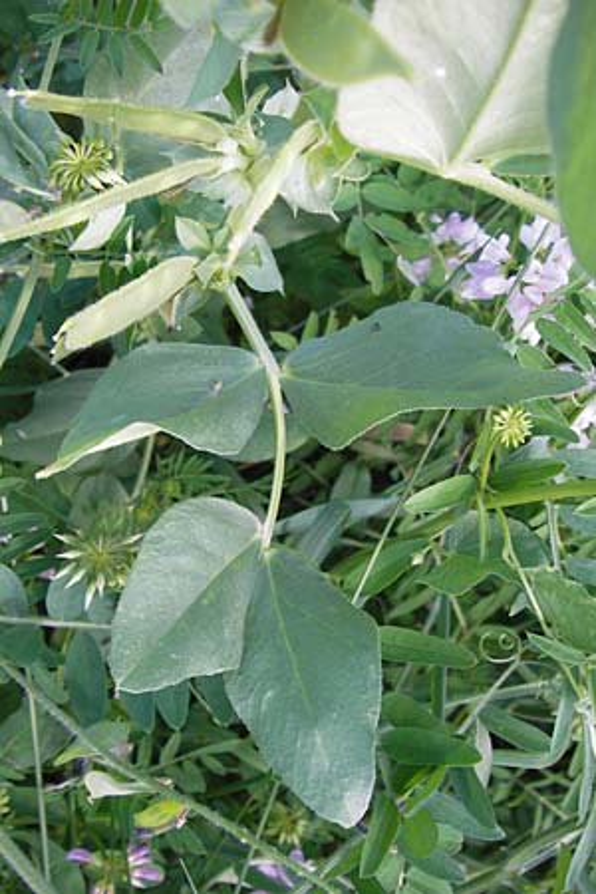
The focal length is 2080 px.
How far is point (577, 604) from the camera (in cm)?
38.0
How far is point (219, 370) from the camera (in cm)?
35.3
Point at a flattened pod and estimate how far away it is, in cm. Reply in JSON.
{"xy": [124, 306], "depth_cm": 31.1}
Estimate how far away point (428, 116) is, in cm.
28.5
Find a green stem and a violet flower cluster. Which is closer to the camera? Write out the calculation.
Green stem: at (275, 404), depth ~ 34.9 cm
Violet flower cluster: at (499, 267), depth ~ 44.1 cm
Compare the depths: 34.9 < 44.1
Closer to the camera: green stem
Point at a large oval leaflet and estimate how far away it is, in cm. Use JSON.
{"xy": [406, 370], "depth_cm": 33.6}
